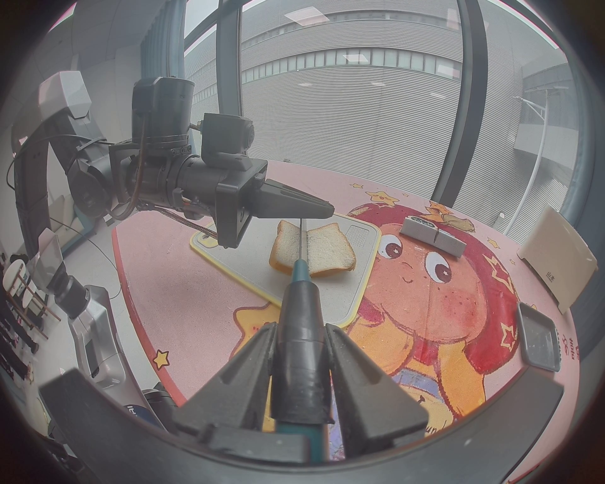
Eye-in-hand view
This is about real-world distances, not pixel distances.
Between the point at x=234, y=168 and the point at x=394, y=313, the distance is 207 mm.
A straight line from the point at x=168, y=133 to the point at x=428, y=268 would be 335 mm long.
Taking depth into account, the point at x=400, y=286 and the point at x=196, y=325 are 230 mm apart.
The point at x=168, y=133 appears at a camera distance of 97 mm.
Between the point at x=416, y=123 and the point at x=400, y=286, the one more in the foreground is the point at x=400, y=286.
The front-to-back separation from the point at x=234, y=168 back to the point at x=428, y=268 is 73 mm.
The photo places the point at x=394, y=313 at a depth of 151 mm.
